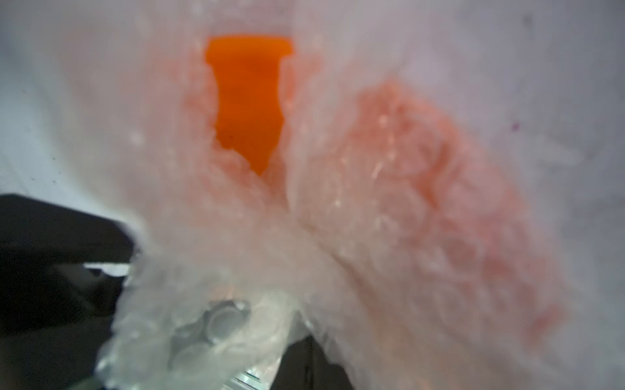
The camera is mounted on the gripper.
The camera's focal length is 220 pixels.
<question>how far away is the spot at [545, 138] from the camera in this shot</question>
<answer>Roughly 4.9 cm</answer>
<question>Please compare the spot at [484, 99] and the spot at [274, 370] and say which is nearer to the camera.</question>
<answer>The spot at [484, 99]</answer>
<question>How far into the scene is the spot at [547, 97], counting from the camera?</question>
<answer>Roughly 4.6 cm</answer>
<question>please estimate depth for the spot at [542, 102]</question>
<answer>Roughly 4.7 cm</answer>
<question>Is the gap between the camera and the spot at [326, 372] smaller than 10 cm? Yes or no?</question>
<answer>Yes</answer>
